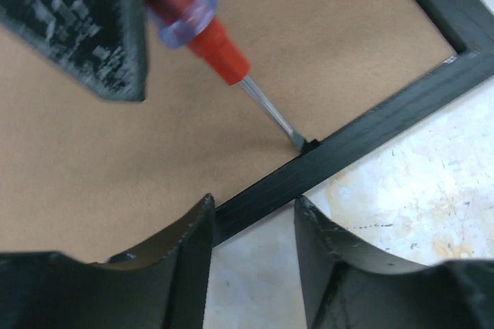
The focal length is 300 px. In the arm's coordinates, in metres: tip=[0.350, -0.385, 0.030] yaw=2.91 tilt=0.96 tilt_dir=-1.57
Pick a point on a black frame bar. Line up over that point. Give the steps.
Black frame bar: pixel (488, 49)
Going straight down, the gripper lands at: (257, 202)
Error right in the image ≈ 0.103 m
Error up in the image ≈ 0.068 m
Image right, in the arm's axes = (cos(yaw), sin(yaw)) = (cos(2.91), sin(2.91)) = (-0.973, 0.230)
Image up, in the arm's axes = (-sin(yaw), cos(yaw)) = (-0.230, -0.973)
Move = error right × image right + error up × image up = 0.103 × (-0.973, 0.230) + 0.068 × (-0.230, -0.973) = (-0.116, -0.042) m
New position = tip + move = (0.350, -0.385) + (-0.116, -0.042) = (0.234, -0.427) m
Length of the move = √((-0.116)² + (-0.042)²) = 0.123 m
Lined up before the move (within 0.02 m)? 0.123 ≥ 0.02, so no
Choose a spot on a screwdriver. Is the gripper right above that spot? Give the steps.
Screwdriver: pixel (189, 25)
Going straight down, the gripper lands at: (257, 202)
Error right in the image ≈ 0.007 m, ignoring height (the point only appears left of the landing spot because of the viewpoint)
Error up in the image ≈ 0.052 m
Image right, in the arm's axes = (cos(yaw), sin(yaw)) = (cos(2.91), sin(2.91)) = (-0.973, 0.230)
Image up, in the arm's axes = (-sin(yaw), cos(yaw)) = (-0.230, -0.973)
Move = error right × image right + error up × image up = 0.007 × (-0.973, 0.230) + 0.052 × (-0.230, -0.973) = (-0.019, -0.049) m
New position = tip + move = (0.350, -0.385) + (-0.019, -0.049) = (0.331, -0.434) m
Length of the move = √((-0.019)² + (-0.049)²) = 0.053 m
Lined up (within 0.02 m)? 0.053 ≥ 0.02, so no
